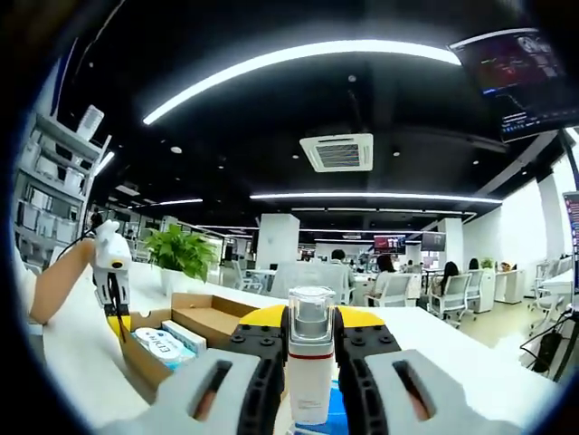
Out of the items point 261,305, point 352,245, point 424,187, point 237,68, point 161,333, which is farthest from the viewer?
point 352,245

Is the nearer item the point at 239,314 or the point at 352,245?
the point at 239,314

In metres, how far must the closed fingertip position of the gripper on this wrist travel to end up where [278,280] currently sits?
1.14

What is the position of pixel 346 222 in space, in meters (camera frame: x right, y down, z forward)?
(1.072, 0.035, 4.768)

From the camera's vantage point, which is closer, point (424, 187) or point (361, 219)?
point (424, 187)

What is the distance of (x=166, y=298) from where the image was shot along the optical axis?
604 millimetres

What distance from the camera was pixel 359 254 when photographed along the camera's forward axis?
169.39 inches

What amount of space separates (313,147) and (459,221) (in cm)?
491.7

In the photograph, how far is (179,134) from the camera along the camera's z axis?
2.35m

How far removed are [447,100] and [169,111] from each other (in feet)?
11.76

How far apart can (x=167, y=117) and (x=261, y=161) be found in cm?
177.7

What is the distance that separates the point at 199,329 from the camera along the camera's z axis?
0.936 ft

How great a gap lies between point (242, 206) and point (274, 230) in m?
1.10

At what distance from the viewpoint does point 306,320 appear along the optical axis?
0.10 metres

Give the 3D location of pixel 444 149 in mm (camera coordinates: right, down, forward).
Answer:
(2101, -1067, 2151)

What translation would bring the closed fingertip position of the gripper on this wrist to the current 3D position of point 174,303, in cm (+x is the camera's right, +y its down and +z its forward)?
(-30.9, 13.2, 20.3)

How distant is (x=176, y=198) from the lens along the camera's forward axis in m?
4.57

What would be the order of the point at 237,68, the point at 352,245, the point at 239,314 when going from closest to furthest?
1. the point at 239,314
2. the point at 237,68
3. the point at 352,245

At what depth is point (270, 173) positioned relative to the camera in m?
3.40

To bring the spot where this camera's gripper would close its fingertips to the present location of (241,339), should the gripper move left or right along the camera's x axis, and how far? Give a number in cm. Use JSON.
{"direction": "left", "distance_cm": 3.9}

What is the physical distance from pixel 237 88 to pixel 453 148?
3052 mm

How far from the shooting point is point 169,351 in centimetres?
18.8

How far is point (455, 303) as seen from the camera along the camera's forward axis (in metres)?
1.78

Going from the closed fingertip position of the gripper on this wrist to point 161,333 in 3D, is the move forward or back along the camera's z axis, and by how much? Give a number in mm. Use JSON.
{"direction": "forward", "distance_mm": 103}

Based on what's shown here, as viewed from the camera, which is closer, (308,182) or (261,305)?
(261,305)

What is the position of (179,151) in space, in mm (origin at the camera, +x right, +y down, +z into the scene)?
(-2262, -1252, 2744)

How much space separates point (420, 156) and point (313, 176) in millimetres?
1877
